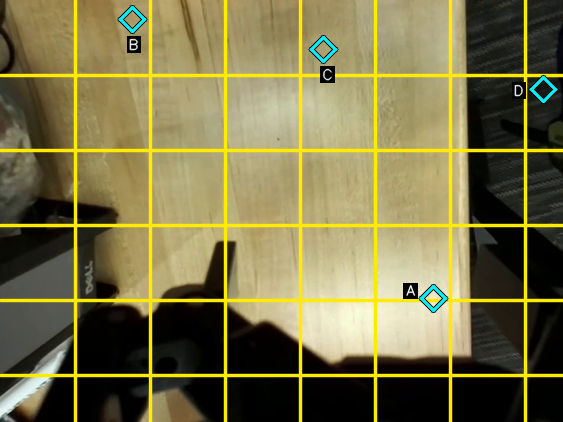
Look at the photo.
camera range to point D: 1132 millimeters
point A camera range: 262 millimeters
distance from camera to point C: 232 millimeters
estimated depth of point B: 242 millimeters
